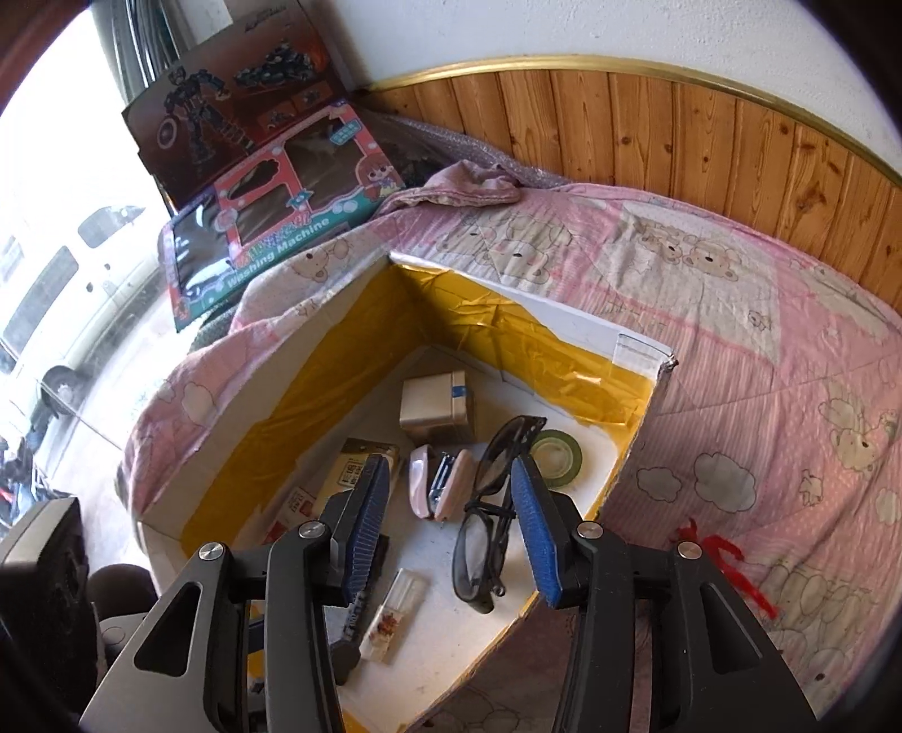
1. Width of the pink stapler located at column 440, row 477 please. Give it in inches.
About 1.9 in.
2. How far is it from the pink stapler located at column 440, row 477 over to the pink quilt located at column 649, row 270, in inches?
About 13.0 in.
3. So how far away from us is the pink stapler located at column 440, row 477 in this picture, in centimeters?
About 25.3 cm.
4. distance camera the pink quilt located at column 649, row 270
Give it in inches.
About 13.8 in.
